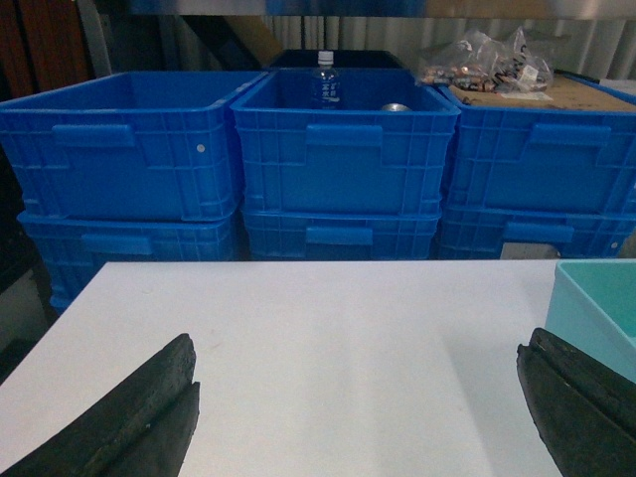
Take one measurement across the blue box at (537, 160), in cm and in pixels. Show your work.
True span ≈ 15.7 cm
Edges: (535, 209), (540, 109)
Apparent span = √((540 − 535)² + (209 − 109)²) = 100 px
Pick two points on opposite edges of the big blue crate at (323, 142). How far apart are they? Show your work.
True span ≈ 29.0 cm
Edges: (241, 142), (447, 142)
Apparent span = 447 − 241 = 206 px
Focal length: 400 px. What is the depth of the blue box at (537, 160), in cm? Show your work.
Distance = focal length × true span ÷ apparent span = 400 × 15.7 ÷ 100 = 62.8 cm
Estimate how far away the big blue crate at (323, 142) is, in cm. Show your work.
Distance = focal length × true span ÷ apparent span = 400 × 29.0 ÷ 206 = 56.3 cm
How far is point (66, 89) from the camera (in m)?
0.646
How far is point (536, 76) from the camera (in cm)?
76.0
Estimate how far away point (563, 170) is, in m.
0.607
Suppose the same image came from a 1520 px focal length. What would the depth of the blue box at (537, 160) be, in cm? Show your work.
Distance = focal length × true span ÷ apparent span = 1520 × 15.7 ÷ 100 = 238.6 cm
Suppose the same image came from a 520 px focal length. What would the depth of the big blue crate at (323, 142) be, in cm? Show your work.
Distance = focal length × true span ÷ apparent span = 520 × 29.0 ÷ 206 = 73.2 cm
